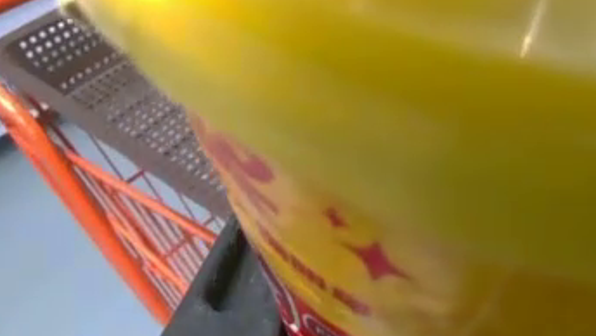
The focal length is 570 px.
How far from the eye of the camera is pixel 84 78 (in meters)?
0.604

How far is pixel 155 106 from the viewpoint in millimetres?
571

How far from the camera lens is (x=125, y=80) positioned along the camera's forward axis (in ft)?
1.969

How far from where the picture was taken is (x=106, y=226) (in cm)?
58.4

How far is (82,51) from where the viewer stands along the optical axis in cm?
60.7

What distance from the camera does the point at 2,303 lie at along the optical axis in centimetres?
126.6
